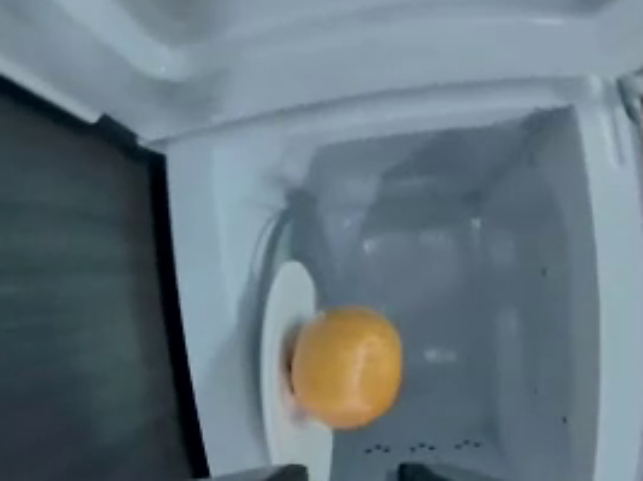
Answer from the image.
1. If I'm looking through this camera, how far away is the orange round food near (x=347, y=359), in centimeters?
18.0 cm
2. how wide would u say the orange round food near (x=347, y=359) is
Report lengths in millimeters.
57 mm
